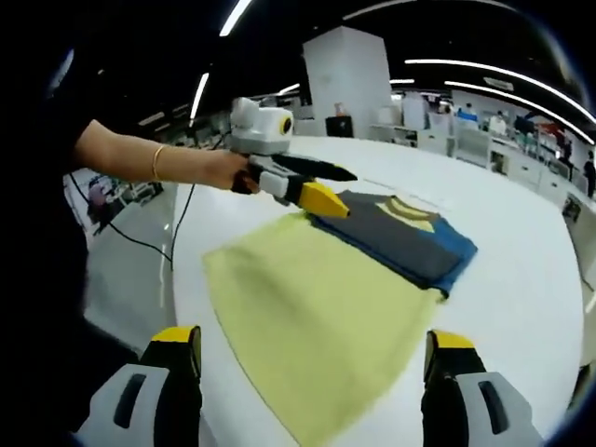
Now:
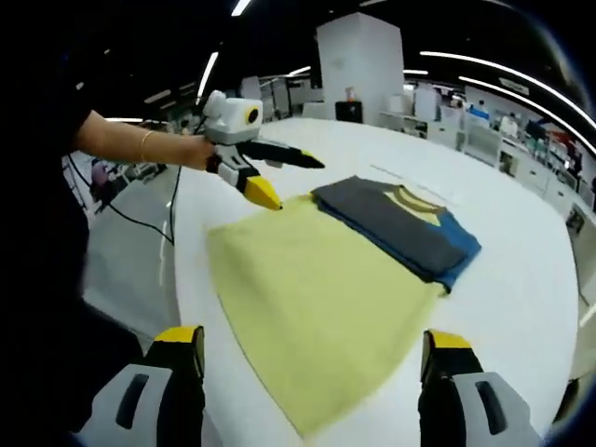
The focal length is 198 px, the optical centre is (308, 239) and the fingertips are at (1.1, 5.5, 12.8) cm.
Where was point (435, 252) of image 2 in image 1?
[429, 259]
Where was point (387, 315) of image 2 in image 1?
[385, 325]
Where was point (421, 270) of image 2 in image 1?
[417, 278]
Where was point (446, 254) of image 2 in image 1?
[441, 260]
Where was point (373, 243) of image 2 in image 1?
[368, 255]
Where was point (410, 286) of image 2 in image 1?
[406, 294]
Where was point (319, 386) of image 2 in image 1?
[320, 399]
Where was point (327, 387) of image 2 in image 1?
[327, 399]
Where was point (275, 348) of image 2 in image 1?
[274, 362]
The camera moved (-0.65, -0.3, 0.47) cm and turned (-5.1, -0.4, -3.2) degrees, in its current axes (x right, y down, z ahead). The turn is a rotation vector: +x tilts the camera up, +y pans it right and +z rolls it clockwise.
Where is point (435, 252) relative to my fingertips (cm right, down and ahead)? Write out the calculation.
Match in image 1: (429, 259)
Lens distortion: too large to triangulate
Estimated depth ~ 25.7 cm
Right of the camera ~ 19.3 cm
Down from the camera ~ 2.0 cm
From the fingertips = (right, down, depth) - fingertips = (19.3, 2.0, 25.7) - (1.1, 5.5, 12.8) = (18.2, -3.5, 12.9) cm
Would the fingertips close on that exact spot? no
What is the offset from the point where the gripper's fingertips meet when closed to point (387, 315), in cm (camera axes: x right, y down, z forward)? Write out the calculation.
Match in image 1: (385, 325)
Lens distortion: too large to triangulate
Estimated depth ~ 20.8 cm
Right of the camera ~ 9.3 cm
Down from the camera ~ 8.9 cm
From the fingertips = (right, down, depth) - fingertips = (9.3, 8.9, 20.8) - (1.1, 5.5, 12.8) = (8.2, 3.4, 8.0) cm
Would the fingertips close on that exact spot? no
